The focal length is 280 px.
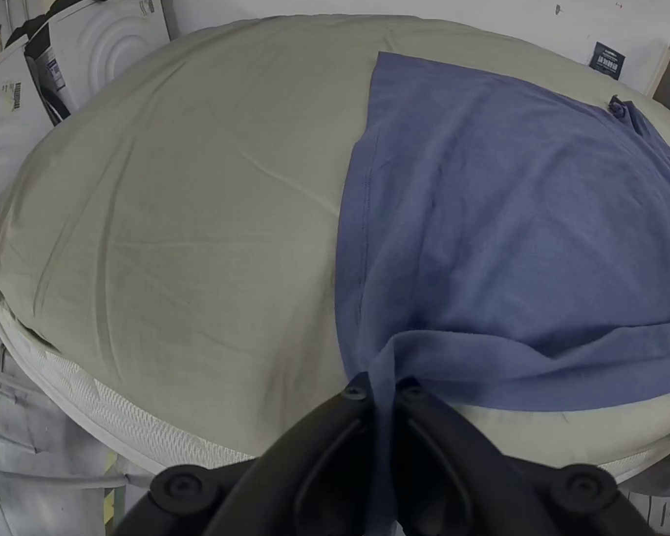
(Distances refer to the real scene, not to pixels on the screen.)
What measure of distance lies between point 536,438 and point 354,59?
1.649ft

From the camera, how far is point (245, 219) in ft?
0.633

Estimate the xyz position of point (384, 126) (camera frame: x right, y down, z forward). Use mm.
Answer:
(44, -133, 236)

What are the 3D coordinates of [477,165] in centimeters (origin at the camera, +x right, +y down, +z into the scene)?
(11.7, -8.6, 20.1)

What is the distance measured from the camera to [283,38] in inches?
18.95

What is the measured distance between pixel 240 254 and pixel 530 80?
1.770 ft

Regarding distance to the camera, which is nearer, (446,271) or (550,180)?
(446,271)

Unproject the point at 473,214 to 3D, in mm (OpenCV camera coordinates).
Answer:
(97, -38, 177)

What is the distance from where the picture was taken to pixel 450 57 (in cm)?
36.7

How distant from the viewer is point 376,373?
106mm

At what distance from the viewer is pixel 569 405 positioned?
11.1 cm

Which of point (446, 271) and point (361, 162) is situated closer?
point (446, 271)

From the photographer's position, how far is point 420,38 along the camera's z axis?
449 mm

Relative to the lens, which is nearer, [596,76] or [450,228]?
[450,228]

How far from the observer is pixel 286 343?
0.476ft

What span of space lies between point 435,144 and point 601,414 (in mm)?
248

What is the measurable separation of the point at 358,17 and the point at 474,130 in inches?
29.75

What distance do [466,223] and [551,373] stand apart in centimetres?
11.4

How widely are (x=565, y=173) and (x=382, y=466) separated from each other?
0.914 feet

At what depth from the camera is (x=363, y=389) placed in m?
0.097

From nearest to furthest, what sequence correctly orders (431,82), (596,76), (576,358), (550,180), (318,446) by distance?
1. (318,446)
2. (576,358)
3. (550,180)
4. (431,82)
5. (596,76)

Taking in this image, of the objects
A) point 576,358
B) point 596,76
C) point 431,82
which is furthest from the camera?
point 596,76

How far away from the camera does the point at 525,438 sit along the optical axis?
0.368 ft
